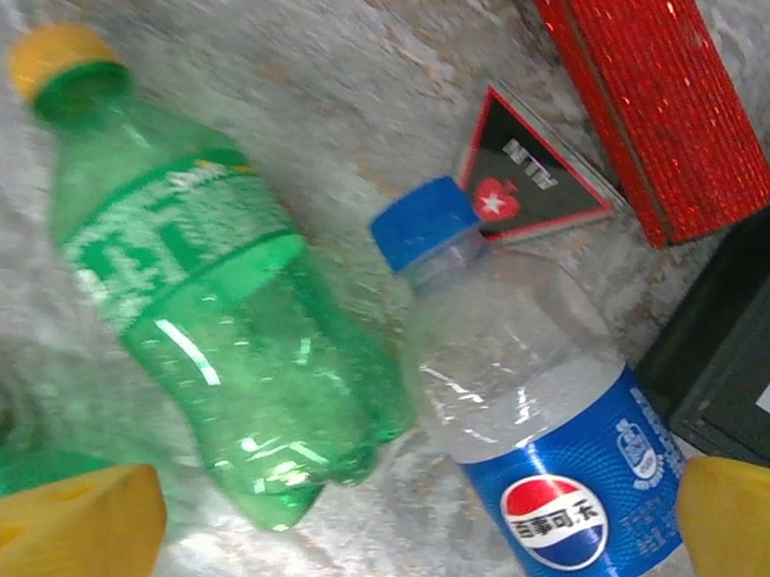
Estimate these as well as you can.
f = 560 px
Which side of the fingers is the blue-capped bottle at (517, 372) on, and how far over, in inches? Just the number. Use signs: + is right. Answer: 1.0
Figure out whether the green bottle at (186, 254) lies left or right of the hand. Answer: left
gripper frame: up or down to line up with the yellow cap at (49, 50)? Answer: up
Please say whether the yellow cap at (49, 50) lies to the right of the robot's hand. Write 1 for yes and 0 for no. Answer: 0
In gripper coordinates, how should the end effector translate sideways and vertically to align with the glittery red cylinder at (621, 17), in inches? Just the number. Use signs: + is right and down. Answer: [2.2, -2.8]
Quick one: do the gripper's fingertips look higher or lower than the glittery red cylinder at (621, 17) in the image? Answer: lower
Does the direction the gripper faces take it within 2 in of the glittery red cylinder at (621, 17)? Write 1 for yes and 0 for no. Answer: 0
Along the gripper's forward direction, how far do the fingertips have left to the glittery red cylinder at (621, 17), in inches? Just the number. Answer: 4.0
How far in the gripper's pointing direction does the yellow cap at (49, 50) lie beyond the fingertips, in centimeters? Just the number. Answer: 10.4
